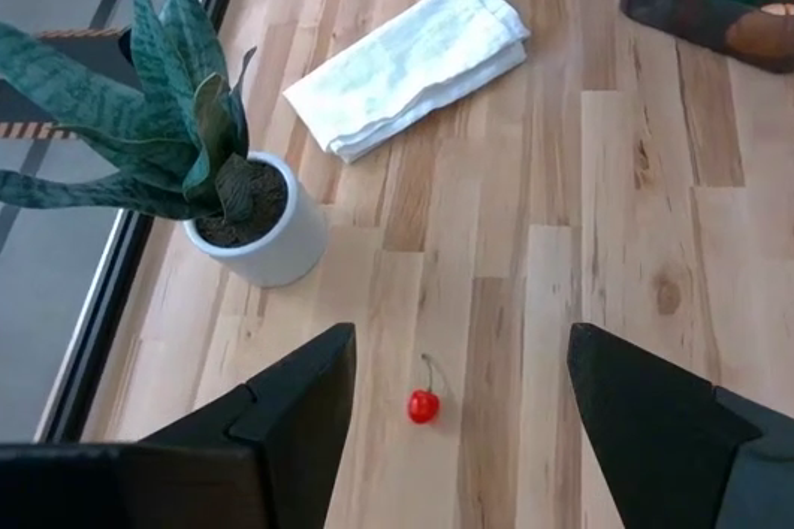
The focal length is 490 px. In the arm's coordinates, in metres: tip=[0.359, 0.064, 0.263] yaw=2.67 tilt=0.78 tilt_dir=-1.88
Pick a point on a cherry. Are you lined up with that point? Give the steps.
Cherry: at (423, 405)
Where the gripper would land if lowered straight down: (502, 439)
Gap right in the picture ≈ -0.056 m
Gap up in the picture ≈ 0.023 m
Picture right, in the arm's axes = (cos(yaw), sin(yaw)) = (cos(2.67), sin(2.67)) = (-0.891, 0.454)
Picture up, in the arm's axes = (-sin(yaw), cos(yaw)) = (-0.454, -0.891)
Move = gap right · picture right + gap up · picture up = -0.056 · (-0.891, 0.454) + 0.023 · (-0.454, -0.891) = (0.039, -0.046) m
Target = tip + move = (0.359, 0.064) + (0.039, -0.046) = (0.398, 0.018) m
Distance to move = √(0.039² + (-0.046)²) = 0.060 m
Lined up (within 0.02 m)? 0.060 ≥ 0.02, so no
